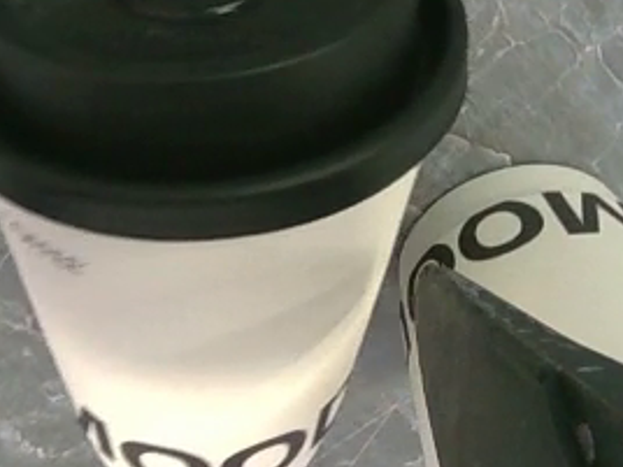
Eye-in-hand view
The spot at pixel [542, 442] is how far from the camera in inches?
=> About 4.0 in
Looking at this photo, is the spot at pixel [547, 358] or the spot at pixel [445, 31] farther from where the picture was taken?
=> The spot at pixel [445, 31]
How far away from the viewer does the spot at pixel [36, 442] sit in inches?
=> About 11.0 in
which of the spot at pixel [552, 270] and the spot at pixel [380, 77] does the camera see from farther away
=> The spot at pixel [552, 270]
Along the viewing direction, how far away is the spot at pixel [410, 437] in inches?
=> About 11.7 in
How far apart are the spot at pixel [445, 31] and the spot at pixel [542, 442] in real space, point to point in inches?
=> About 2.8 in
